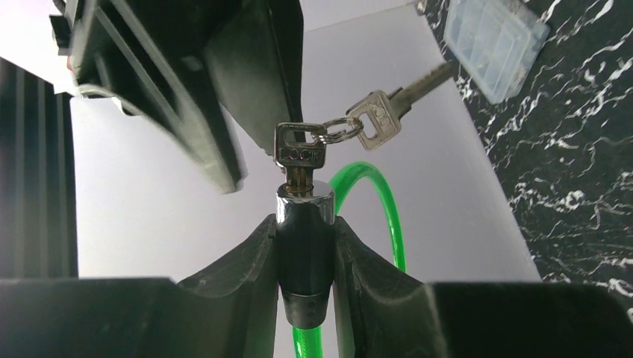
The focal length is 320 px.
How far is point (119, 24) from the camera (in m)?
0.111
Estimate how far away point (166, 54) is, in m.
0.099
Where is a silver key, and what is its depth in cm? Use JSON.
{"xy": [299, 156], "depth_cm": 11.3}
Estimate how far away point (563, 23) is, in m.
0.418
